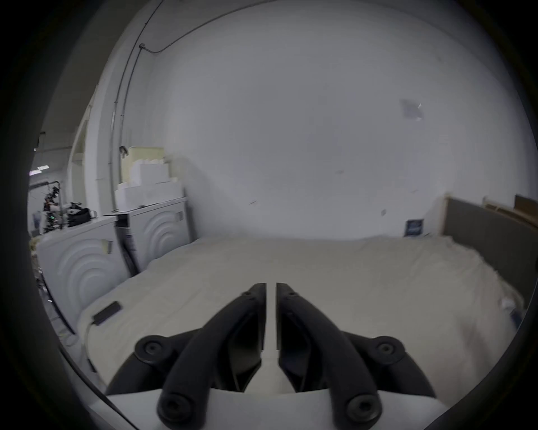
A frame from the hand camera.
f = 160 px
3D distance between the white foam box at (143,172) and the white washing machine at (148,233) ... 0.422 meters
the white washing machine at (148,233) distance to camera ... 0.853 meters
